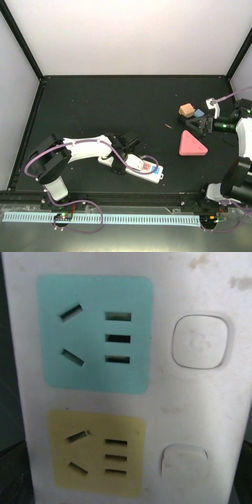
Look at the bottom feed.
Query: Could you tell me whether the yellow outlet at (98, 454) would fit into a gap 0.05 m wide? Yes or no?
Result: Yes.
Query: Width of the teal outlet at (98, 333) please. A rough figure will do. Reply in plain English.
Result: 0.03 m
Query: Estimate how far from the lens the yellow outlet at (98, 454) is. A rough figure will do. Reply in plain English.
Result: It's roughly 0.08 m from the lens.
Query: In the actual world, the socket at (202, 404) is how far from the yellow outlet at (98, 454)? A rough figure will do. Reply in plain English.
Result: The distance is about 0.04 m.
